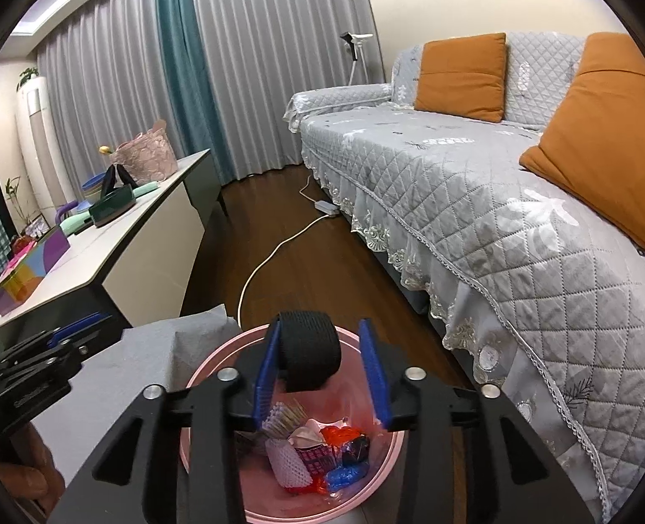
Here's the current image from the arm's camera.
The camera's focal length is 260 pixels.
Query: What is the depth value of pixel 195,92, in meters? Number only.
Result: 1.451
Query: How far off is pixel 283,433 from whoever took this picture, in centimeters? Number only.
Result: 34.8
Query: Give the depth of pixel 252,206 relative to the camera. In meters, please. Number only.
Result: 1.476
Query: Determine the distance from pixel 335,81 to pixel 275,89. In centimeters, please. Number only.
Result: 49.7
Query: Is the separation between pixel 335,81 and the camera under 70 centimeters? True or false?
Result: false
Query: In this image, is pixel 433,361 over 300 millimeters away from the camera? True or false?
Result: true
